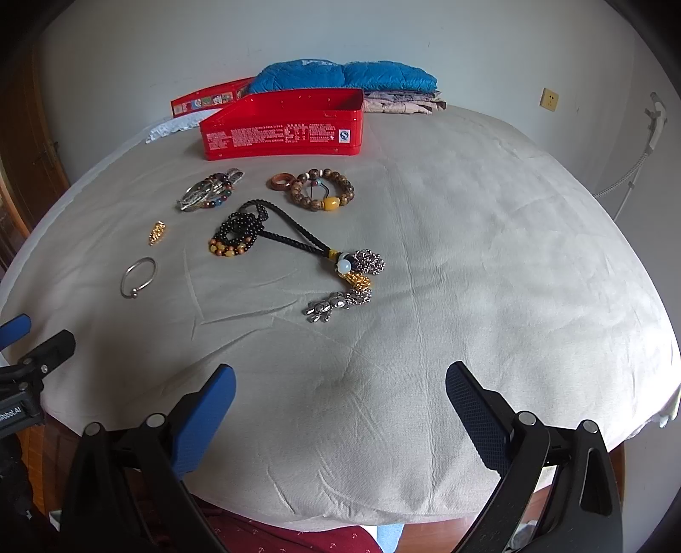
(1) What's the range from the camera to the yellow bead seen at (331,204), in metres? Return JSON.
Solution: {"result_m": 0.241}
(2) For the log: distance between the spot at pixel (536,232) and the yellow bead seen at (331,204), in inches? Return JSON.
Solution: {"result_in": 9.6}
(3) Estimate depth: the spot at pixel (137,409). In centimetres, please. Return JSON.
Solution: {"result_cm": 12.4}
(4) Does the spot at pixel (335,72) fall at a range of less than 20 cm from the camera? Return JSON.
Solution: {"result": false}
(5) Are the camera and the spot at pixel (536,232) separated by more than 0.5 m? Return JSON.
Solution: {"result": false}
